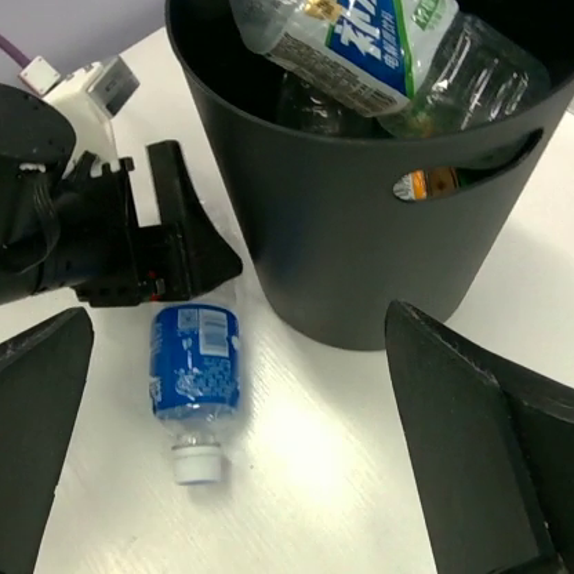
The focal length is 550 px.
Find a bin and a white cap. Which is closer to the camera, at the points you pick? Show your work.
Bin: pixel (338, 246), depth ≈ 27.0 cm
White cap: pixel (196, 464), depth ≈ 34.2 cm
Depths: 27.0 < 34.2
Closer: bin
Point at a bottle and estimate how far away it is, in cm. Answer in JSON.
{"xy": [326, 4], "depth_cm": 23.7}
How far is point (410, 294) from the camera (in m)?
0.313
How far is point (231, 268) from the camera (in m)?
0.393
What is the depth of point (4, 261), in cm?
27.3
